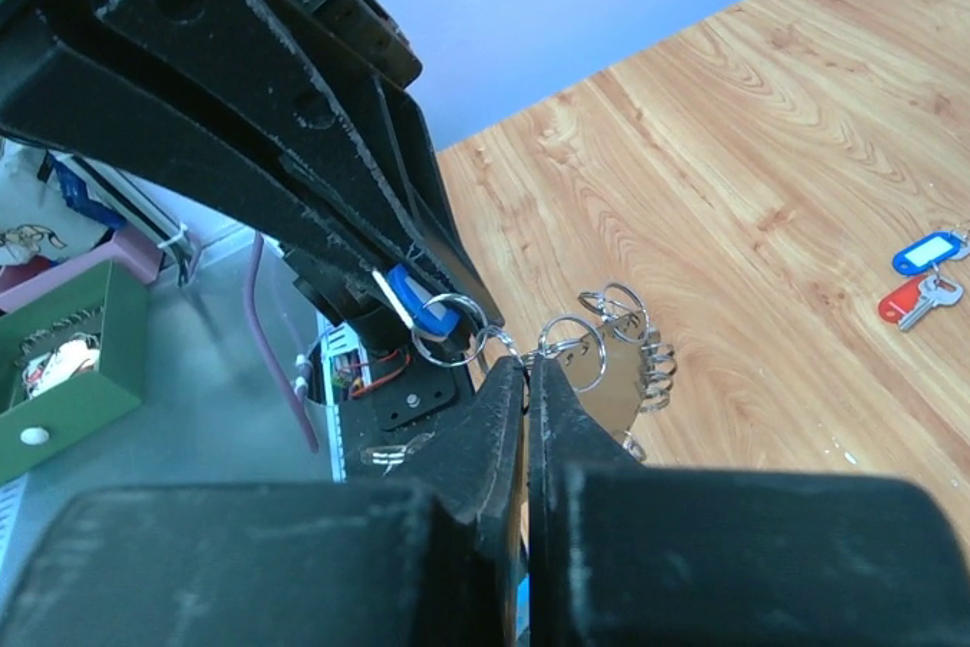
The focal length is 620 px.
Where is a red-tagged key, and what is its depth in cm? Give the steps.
Pixel: (901, 299)
Edges: (881, 318), (923, 280)
Size in the image = sqrt((923 - 881)**2 + (318 - 280)**2) = 57 px
Actual size ~ 4.1 cm
Depth = focal length * actual size / size in the image = 620 * 4.1 / 57 = 44.6 cm
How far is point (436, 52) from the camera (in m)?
0.71
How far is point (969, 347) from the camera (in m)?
0.39
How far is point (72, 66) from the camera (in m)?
0.11
